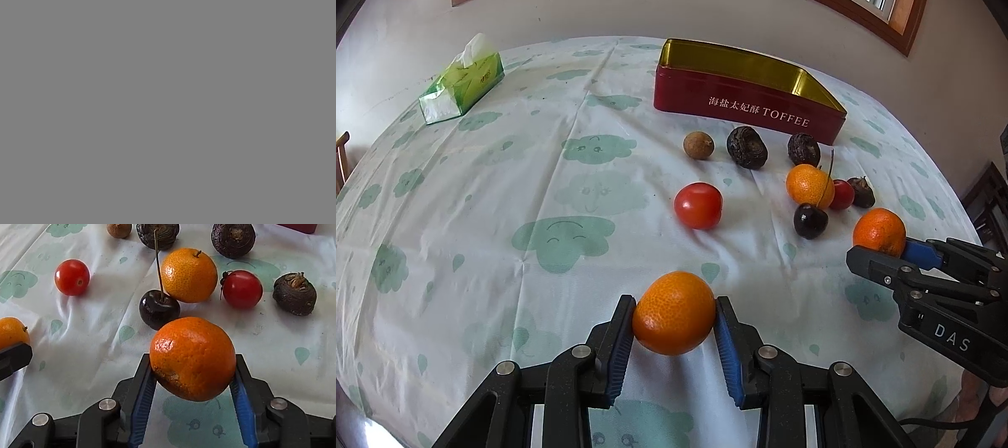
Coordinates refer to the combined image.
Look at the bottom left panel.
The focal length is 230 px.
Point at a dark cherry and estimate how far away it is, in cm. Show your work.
Pixel: (158, 309)
Edge pixels: (141, 317), (172, 298)
Size in the image = sqrt((172 - 141)**2 + (317 - 298)**2) = 36 px
Physical size ~ 2.5 cm
Depth = focal length * physical size / size in the image = 230 * 2.5 / 36 = 16.0 cm
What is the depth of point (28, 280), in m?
0.193
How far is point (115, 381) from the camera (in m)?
0.140
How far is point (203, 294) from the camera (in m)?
0.155
